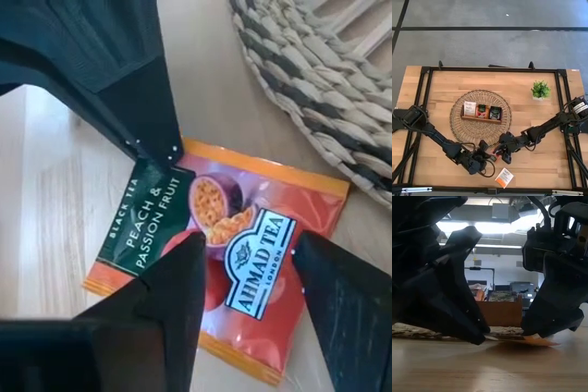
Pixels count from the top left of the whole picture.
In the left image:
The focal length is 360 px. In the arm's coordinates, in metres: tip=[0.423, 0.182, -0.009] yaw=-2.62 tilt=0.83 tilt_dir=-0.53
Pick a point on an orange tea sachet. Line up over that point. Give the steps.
Orange tea sachet: pixel (225, 262)
Spot straight below the gripper: (266, 259)
Offset right in the image ≈ -0.014 m
Offset up in the image ≈ 0.000 m
Image right, in the arm's axes = (cos(yaw), sin(yaw)) = (cos(-2.62), sin(-2.62)) = (-0.867, -0.498)
Image up, in the arm's axes = (-sin(yaw), cos(yaw)) = (0.498, -0.867)
Move = offset right * image right + offset up * image up = -0.014 * (-0.867, -0.498) + 0.000 * (0.498, -0.867) = (0.012, 0.007) m
New position = tip + move = (0.423, 0.182) + (0.012, 0.007) = (0.435, 0.189) m
Distance to move = sqrt(0.012^2 + 0.007^2) = 0.014 m
Lined up already (within 0.02 m)? 0.014 < 0.02, so yes
